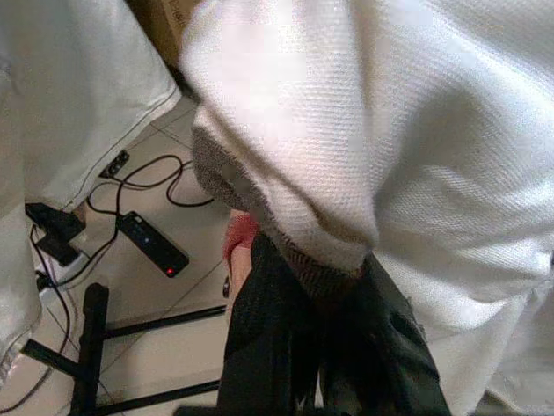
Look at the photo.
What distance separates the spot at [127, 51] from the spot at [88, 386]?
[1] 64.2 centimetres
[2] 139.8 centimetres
[1]
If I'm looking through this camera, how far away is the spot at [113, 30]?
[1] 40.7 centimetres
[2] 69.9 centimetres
[1]
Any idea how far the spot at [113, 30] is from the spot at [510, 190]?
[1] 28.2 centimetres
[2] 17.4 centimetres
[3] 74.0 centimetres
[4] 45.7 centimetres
[4]
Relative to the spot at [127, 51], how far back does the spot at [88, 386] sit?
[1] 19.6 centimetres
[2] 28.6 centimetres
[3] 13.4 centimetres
[2]
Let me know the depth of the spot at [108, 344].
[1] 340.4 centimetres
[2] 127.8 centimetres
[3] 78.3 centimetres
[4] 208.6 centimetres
[3]
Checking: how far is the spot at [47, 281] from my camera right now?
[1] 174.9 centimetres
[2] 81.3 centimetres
[2]
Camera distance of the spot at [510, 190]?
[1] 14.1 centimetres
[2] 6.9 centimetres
[2]
